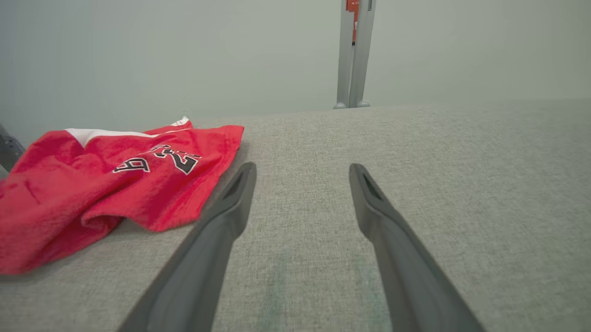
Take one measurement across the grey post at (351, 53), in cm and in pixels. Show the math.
Actual size: about 7.7 cm
Edge pixels: (339, 53), (368, 55)
Apparent size = sqrt((368 - 339)^2 + (55 - 53)^2) = 29 px
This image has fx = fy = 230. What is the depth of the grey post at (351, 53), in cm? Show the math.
Depth = focal length * actual size / apparent size = 230 * 7.7 / 29 = 61.1 cm
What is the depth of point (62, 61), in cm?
51.7
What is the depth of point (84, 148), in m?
0.222
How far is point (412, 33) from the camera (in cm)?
54.5
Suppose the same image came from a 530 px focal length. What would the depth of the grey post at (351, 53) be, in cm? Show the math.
Depth = focal length * actual size / apparent size = 530 * 7.7 / 29 = 140.7 cm
